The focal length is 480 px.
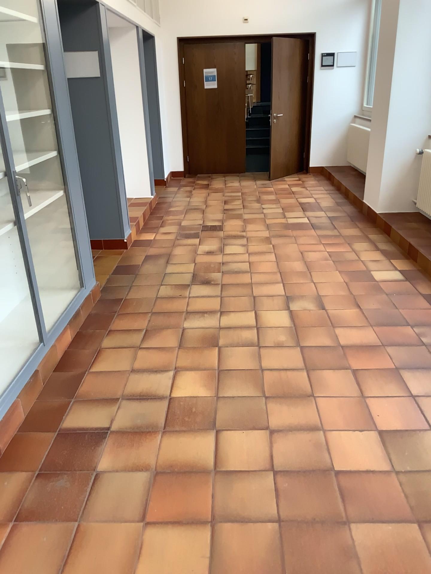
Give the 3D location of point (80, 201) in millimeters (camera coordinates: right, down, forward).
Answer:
(-951, -562, 3387)

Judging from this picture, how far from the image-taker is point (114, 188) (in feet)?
15.1

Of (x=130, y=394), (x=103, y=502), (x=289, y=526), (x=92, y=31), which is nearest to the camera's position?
(x=289, y=526)

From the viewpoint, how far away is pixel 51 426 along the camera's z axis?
2283 millimetres

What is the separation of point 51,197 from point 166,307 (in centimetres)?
109

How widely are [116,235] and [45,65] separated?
2030mm

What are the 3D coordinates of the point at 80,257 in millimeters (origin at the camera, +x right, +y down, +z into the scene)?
(-981, -168, 3494)

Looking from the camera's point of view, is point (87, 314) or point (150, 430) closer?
point (150, 430)

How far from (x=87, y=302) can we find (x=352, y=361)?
192 centimetres

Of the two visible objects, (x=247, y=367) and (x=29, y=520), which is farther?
(x=247, y=367)

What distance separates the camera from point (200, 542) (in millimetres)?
1675

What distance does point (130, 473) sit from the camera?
78.4 inches

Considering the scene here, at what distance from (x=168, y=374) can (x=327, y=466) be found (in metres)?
1.04

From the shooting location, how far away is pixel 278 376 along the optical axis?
2621 mm

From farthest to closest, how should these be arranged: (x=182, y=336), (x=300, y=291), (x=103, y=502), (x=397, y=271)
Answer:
(x=397, y=271) → (x=300, y=291) → (x=182, y=336) → (x=103, y=502)

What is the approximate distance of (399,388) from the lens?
248 centimetres

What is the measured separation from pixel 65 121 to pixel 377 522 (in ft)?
9.35

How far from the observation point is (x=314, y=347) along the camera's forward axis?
290cm

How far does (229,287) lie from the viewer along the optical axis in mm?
3811

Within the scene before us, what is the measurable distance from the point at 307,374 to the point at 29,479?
147cm

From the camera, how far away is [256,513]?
5.83 feet

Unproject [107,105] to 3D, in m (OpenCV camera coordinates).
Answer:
(-0.99, -1.63, 4.42)

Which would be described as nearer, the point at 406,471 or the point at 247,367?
the point at 406,471
